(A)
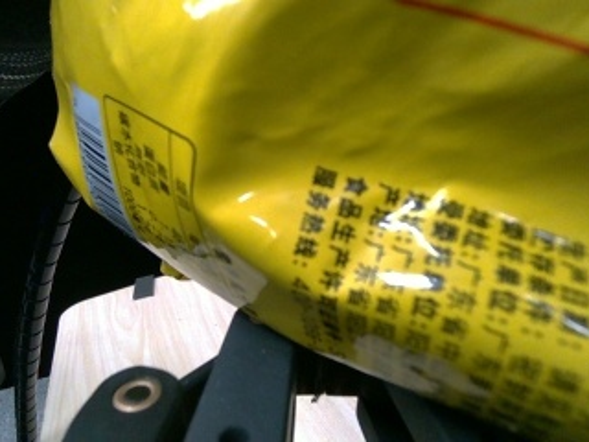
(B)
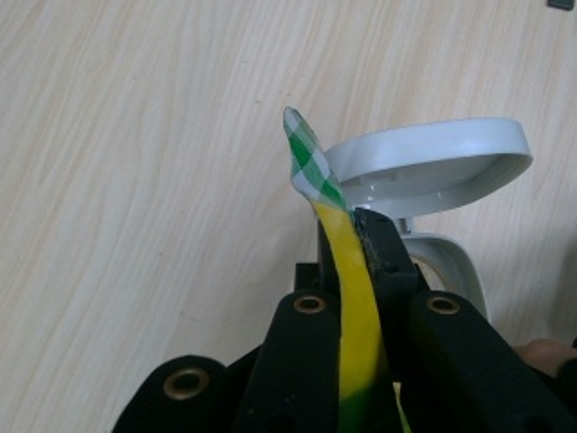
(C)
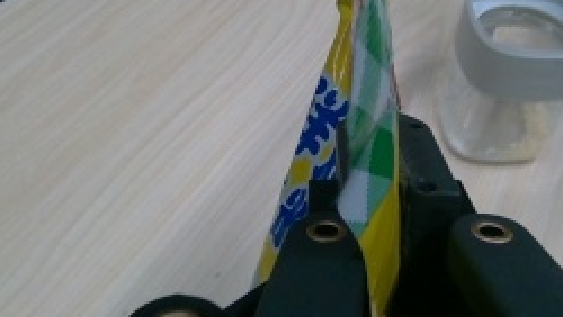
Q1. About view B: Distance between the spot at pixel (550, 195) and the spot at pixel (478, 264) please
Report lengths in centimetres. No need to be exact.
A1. about 8 cm

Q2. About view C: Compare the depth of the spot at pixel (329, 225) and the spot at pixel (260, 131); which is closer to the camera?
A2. the spot at pixel (329, 225)

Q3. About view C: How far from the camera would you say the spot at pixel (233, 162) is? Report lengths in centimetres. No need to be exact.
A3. about 34 cm

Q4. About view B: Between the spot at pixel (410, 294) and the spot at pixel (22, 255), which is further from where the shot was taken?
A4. the spot at pixel (22, 255)

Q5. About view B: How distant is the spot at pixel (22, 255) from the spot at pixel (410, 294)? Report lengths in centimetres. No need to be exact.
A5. about 30 cm

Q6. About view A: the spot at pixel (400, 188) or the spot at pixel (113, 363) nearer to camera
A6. the spot at pixel (400, 188)

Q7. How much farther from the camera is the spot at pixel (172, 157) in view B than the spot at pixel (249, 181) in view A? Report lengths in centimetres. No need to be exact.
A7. 24 cm

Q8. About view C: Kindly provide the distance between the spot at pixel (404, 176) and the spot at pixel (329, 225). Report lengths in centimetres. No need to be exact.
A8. about 2 cm

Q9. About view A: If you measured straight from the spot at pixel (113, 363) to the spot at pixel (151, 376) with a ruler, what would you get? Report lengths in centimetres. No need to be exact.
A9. about 29 cm

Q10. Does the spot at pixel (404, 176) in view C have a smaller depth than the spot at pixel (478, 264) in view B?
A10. yes

